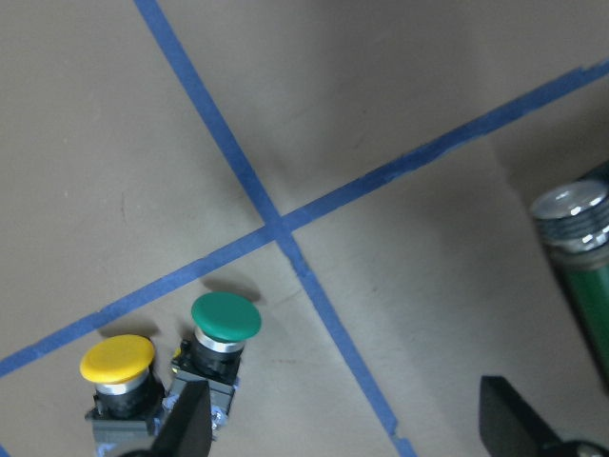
> If you faced the camera, which of your ears, left or right, would be nearer to the yellow-capped button @ (x=117, y=357)?
right
> If the gripper were directly over the green-capped button @ (x=225, y=317) but should be over the yellow-capped button @ (x=117, y=357), which way should it shift to correct the error, right or left?
left
